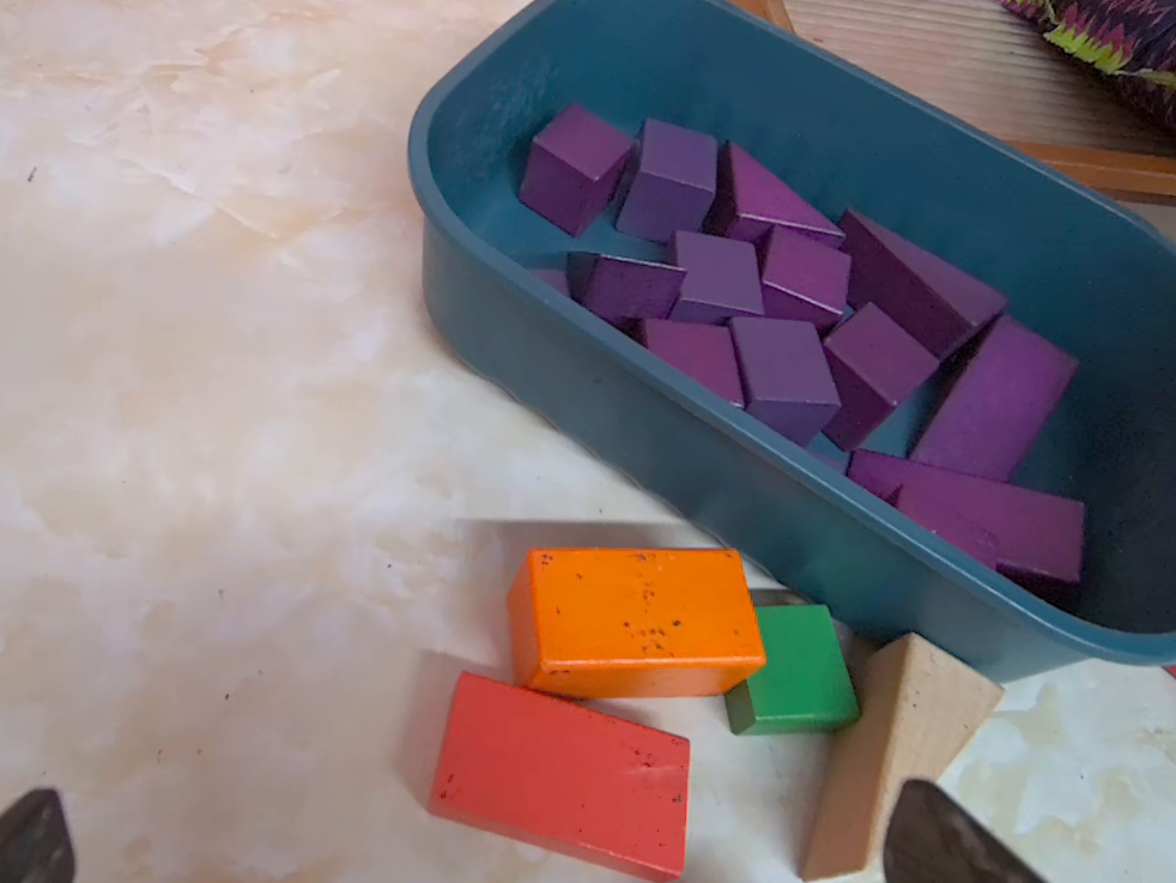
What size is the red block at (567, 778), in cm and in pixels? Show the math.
Physical size ≈ 6.0 cm
Edges: (444, 741), (687, 814)
Size in pixels = √((687 - 444)² + (814 - 741)²) = 254 px
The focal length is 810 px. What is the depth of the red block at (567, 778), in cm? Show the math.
Distance = focal length × physical size / size in pixels = 810 × 6.0 / 254 = 19.1 cm
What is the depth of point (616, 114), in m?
0.319
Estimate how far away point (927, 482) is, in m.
0.241
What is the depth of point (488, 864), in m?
0.193
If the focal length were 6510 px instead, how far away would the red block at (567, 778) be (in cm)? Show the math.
Distance = focal length × physical size / size in pixels = 6510 × 6.0 / 254 = 153.8 cm
